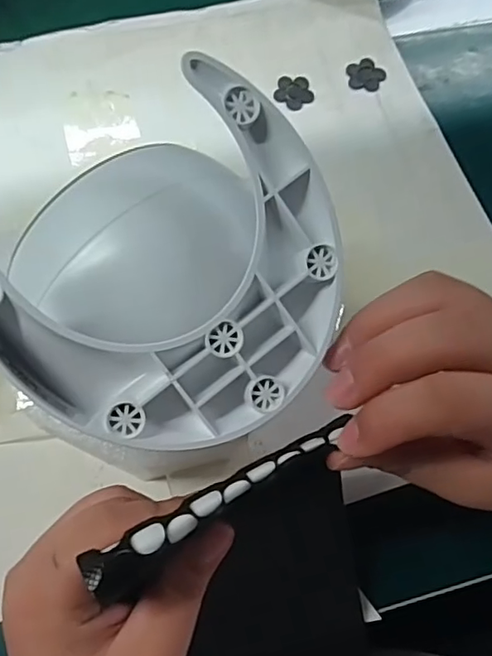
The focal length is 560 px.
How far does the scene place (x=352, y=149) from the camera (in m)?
0.373

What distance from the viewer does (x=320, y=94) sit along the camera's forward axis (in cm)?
38.9

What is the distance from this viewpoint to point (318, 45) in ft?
1.318

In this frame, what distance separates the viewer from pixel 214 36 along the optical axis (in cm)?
40.2

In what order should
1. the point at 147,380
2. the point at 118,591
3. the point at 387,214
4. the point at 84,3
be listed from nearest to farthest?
the point at 118,591, the point at 147,380, the point at 387,214, the point at 84,3

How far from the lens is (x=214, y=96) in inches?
7.04

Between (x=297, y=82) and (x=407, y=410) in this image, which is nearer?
(x=407, y=410)

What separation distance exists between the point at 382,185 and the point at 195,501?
26.1cm

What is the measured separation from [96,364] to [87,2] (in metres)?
0.338

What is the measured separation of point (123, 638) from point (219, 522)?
0.162 feet

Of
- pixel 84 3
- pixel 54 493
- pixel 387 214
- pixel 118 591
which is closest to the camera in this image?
pixel 118 591

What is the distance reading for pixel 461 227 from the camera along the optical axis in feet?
1.167

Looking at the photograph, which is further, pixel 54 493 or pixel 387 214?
pixel 387 214

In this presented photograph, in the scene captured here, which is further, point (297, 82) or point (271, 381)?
point (297, 82)

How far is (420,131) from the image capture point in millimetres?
379

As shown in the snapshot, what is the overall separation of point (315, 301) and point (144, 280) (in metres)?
0.058

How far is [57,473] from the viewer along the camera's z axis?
0.273m

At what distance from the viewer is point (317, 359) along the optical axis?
186 millimetres

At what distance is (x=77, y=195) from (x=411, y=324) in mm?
124

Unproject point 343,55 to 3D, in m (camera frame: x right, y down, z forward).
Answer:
(0.067, -0.185, 0.399)

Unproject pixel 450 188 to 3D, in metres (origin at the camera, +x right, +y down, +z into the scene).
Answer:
(0.129, -0.087, 0.362)

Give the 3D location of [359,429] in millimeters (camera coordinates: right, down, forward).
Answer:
(36, 32, 173)

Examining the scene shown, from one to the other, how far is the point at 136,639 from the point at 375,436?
106mm
